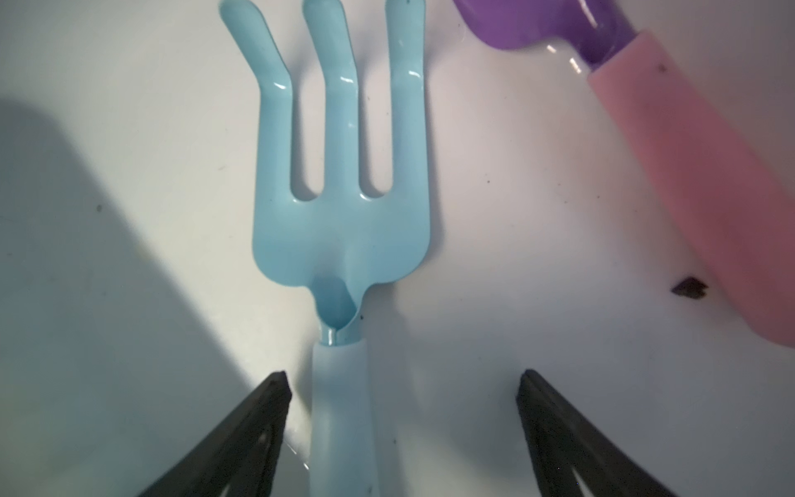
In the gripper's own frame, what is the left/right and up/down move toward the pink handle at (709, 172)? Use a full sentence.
The in-plane displacement from the gripper axis to the pink handle at (709, 172) amounts to 10.1 cm right and 6.6 cm up.

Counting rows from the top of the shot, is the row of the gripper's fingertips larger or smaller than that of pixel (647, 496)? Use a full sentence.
The row number is smaller for the gripper's fingertips.

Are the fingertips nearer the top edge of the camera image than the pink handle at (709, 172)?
No.

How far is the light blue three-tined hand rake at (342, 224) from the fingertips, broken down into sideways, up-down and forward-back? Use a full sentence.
The gripper-frame move from the fingertips to the light blue three-tined hand rake at (342, 224) is 2.1 cm left, 4.5 cm up and 3.6 cm forward.

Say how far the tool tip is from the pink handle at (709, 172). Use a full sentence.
The Euclidean distance from the gripper fingertips to the pink handle at (709, 172) is 12.4 cm.

